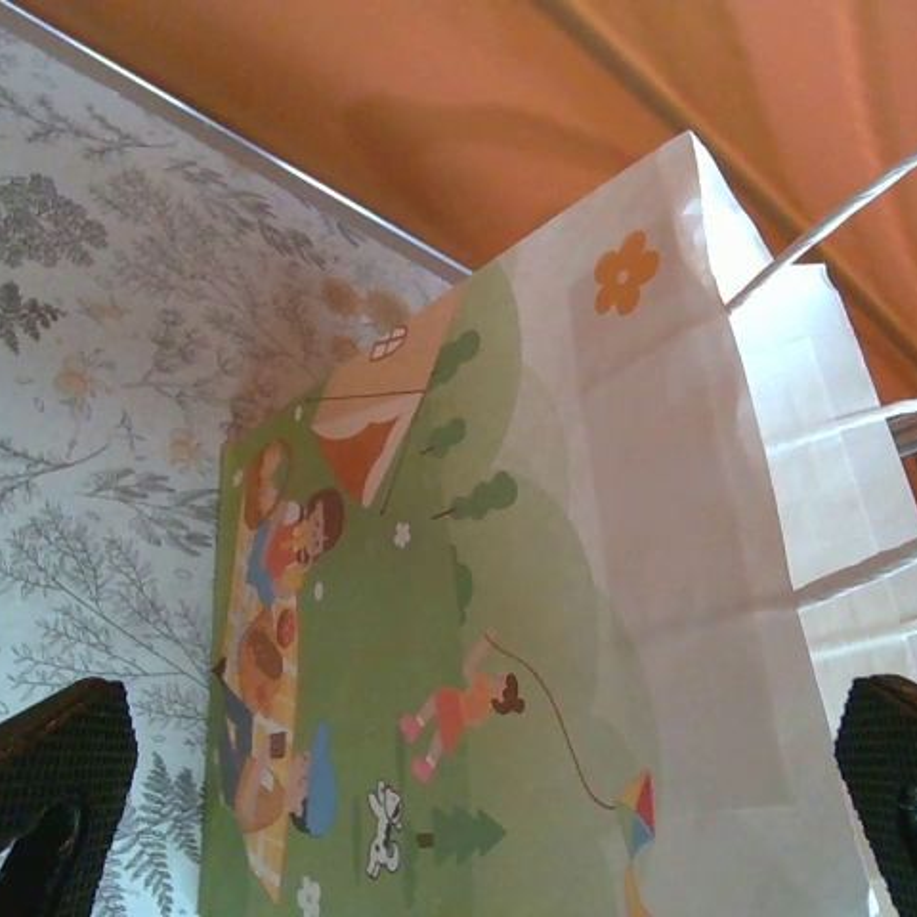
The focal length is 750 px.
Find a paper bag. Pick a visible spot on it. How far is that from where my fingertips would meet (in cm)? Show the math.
Where the fingertips would meet: at (486, 713), depth ≈ 9.6 cm
Paper bag: at (512, 639), depth ≈ 21.1 cm
Ahead = object depth − fingertip depth = 21.1 − 9.6 = 11.5 cm
Right of the fingertips ≈ 1.0 cm
Down from the fingertips ≈ 1.9 cm
Distance = √(ahead² + right² + down²) = √(11.5² + 1.0² + 1.9²) = 11.7 cm
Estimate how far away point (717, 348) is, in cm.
18.3
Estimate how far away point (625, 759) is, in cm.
17.7
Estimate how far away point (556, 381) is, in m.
0.223
